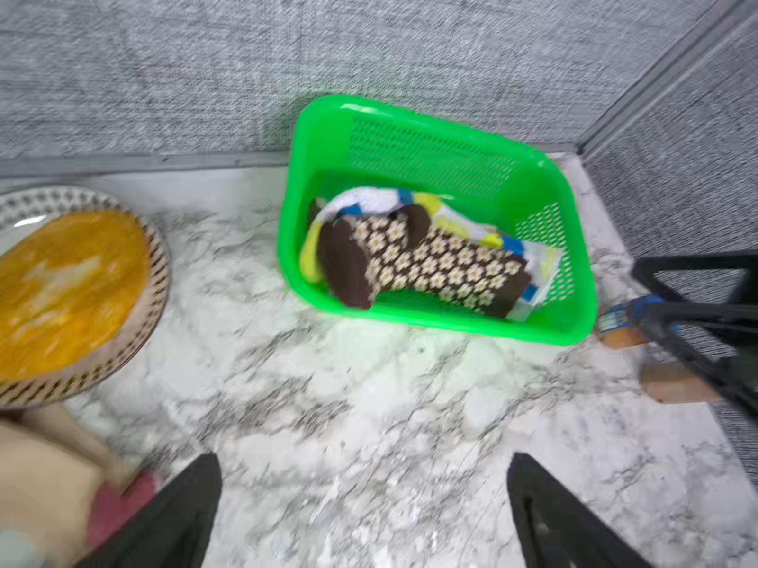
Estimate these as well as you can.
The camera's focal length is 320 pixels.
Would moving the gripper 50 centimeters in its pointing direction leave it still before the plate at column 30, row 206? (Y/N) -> N
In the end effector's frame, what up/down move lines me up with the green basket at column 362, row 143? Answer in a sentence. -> The gripper's vertical error to the green basket at column 362, row 143, expressed in its own frame, is 0.060 meters up.
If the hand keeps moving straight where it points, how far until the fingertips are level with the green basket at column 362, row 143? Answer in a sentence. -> Along where the gripper points, the separation between its tips and the green basket at column 362, row 143 is 0.398 meters.
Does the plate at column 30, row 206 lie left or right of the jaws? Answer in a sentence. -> To center on the plate at column 30, row 206, the arm must translate left.
